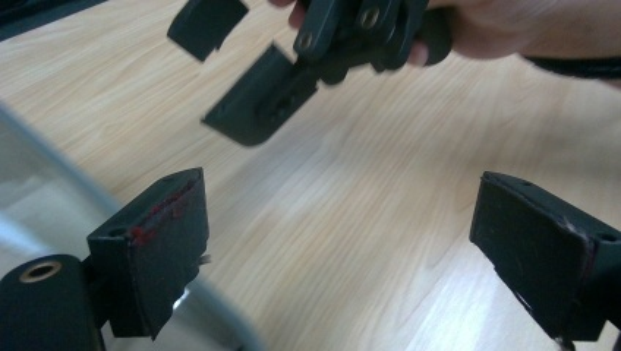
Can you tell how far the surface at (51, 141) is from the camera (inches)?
10.5
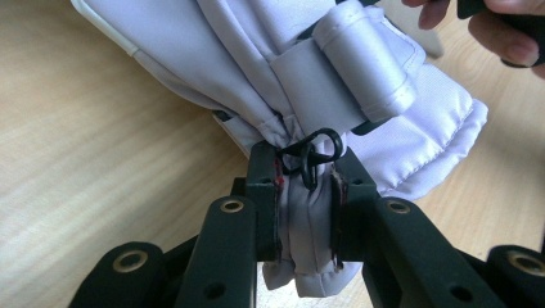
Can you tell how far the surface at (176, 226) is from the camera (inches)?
5.1
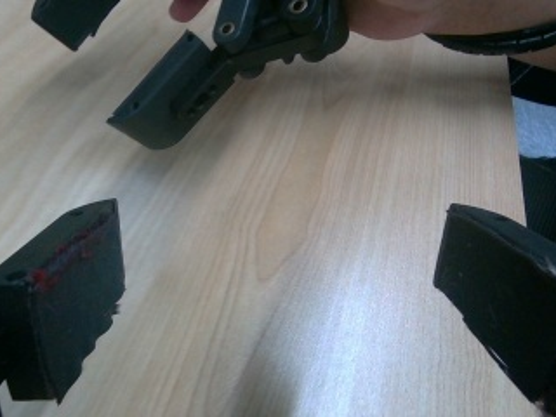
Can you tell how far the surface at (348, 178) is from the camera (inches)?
8.3
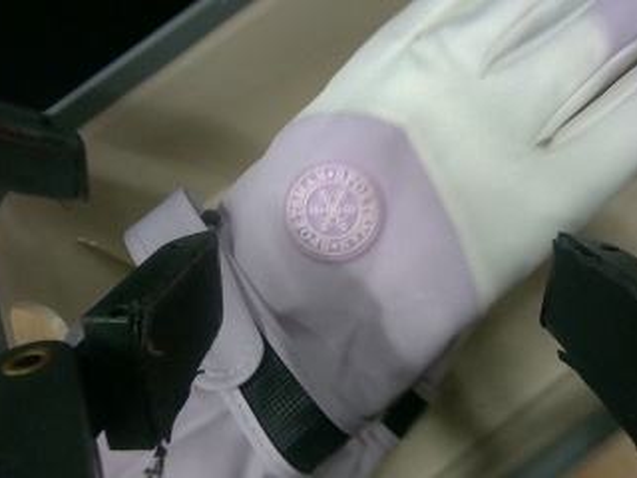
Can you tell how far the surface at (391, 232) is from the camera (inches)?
5.1
